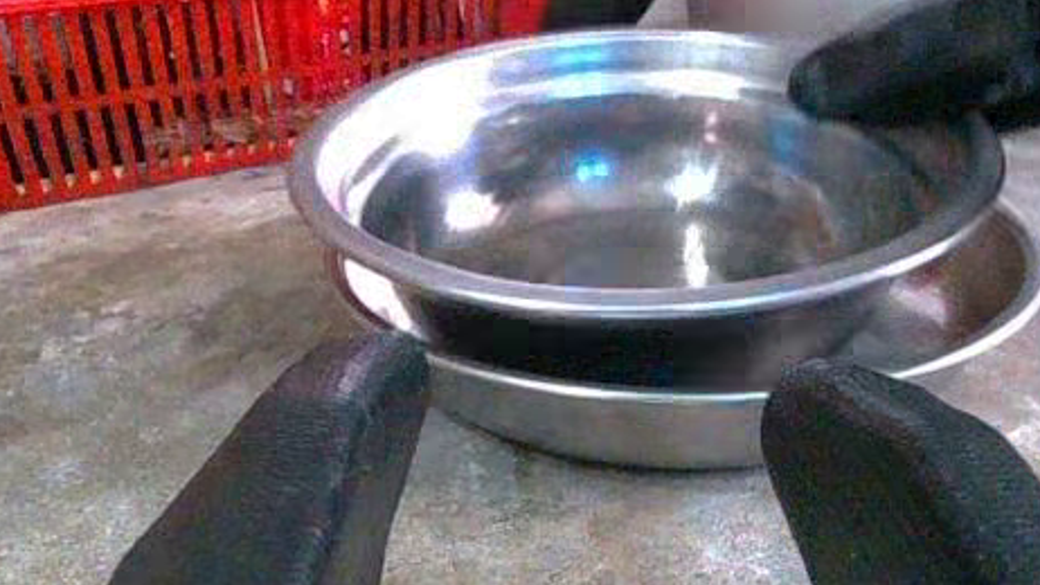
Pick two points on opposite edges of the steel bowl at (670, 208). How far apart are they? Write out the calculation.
True size ≈ 14.6 cm
Opposite edges: (298, 208), (989, 208)
Size in the image = 989 − 298 = 691 px
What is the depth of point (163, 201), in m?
0.379
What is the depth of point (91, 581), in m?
0.169
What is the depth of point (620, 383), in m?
0.175
